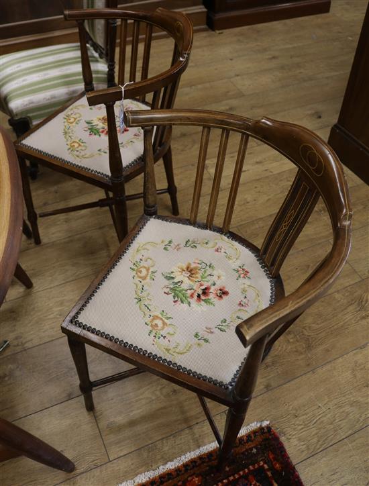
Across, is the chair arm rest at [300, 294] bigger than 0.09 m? no
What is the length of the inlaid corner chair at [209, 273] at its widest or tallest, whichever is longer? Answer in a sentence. The maximum extent of the inlaid corner chair at [209, 273] is roughly 0.87 m.
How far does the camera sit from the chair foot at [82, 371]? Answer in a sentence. The chair foot at [82, 371] has a depth from the camera of 1.78 m.
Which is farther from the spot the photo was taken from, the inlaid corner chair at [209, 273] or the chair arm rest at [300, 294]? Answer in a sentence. As for the inlaid corner chair at [209, 273] and the chair arm rest at [300, 294], the farther away is the inlaid corner chair.
